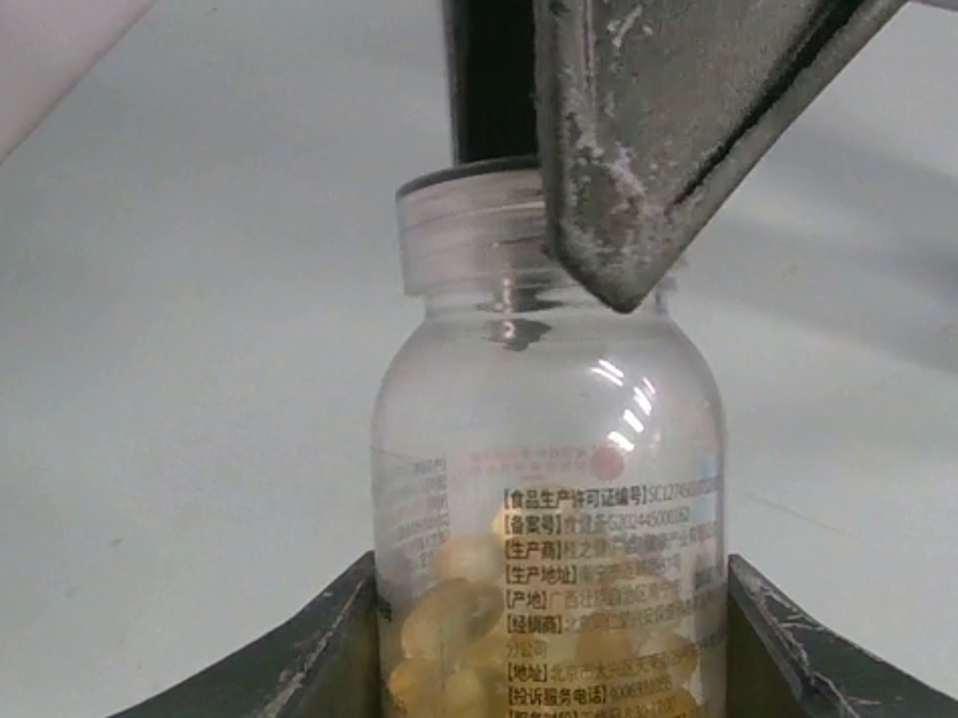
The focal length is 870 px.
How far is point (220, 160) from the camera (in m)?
0.585
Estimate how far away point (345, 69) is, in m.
0.623
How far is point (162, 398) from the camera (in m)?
0.500
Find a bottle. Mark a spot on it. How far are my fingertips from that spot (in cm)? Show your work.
Where the fingertips would meet: at (563, 576), depth ≈ 14.9 cm
Bottle: at (545, 428), depth ≈ 11.0 cm
Ahead = object depth − fingertip depth = 11.0 − 14.9 = -3.9 cm
Right of the fingertips ≈ -0.2 cm
Down from the fingertips ≈ -2.4 cm
Total distance = √(ahead² + right² + down²) = √((-3.9)² + (-0.2)² + (-2.4)²) = 4.6 cm
